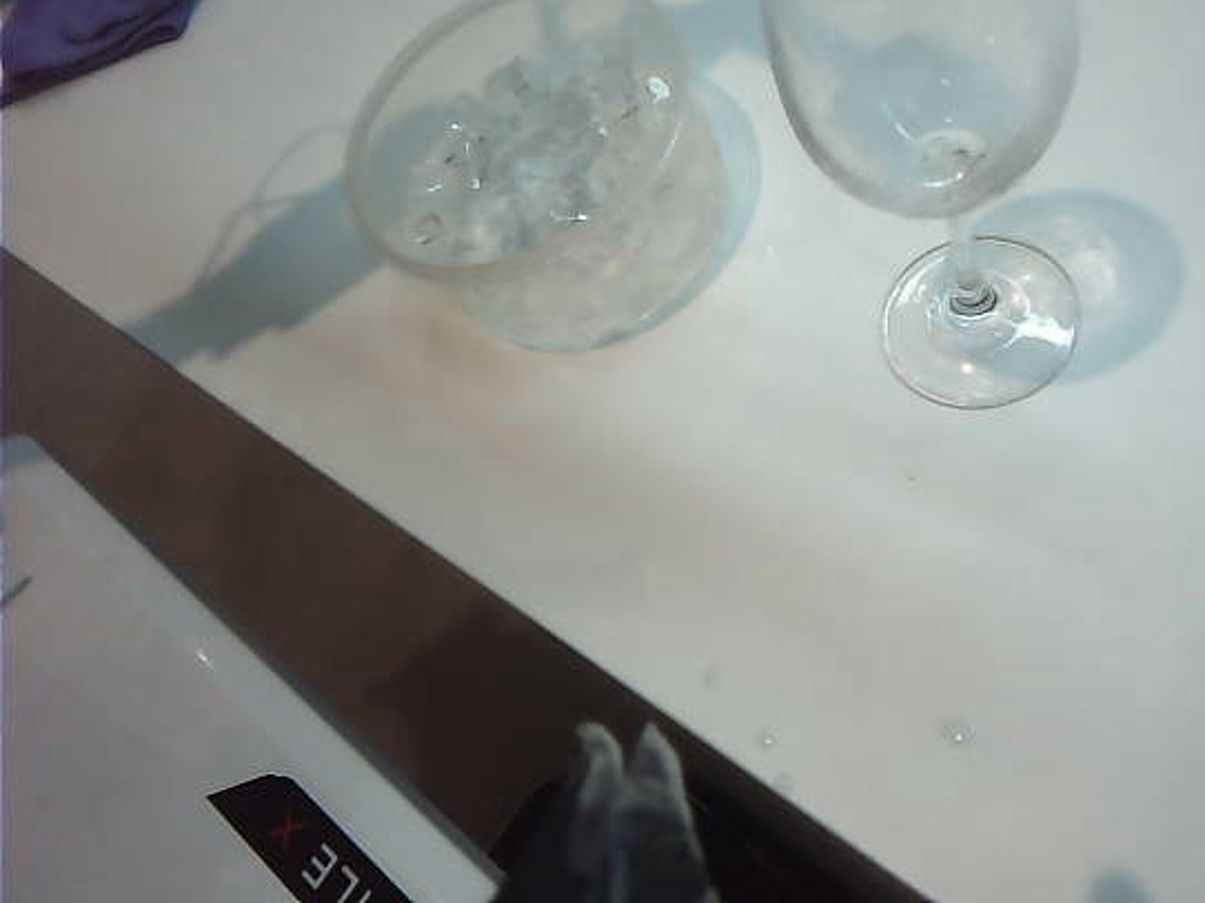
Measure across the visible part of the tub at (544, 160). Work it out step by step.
Real size ≈ 16.2 cm
Opposite edges: (470, 1), (597, 345)
Apparent size = √((597 - 470)² + (345 - 1)²) = 367 px
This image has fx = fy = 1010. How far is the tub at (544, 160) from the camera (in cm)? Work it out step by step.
Depth = focal length × real size / apparent size = 1010 × 16.2 / 367 = 44.6 cm
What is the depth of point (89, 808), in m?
0.419
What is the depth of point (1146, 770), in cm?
30.6
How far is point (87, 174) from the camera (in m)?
0.619
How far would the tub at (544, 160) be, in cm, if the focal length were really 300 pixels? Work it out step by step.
Depth = focal length × real size / apparent size = 300 × 16.2 / 367 = 13.2 cm
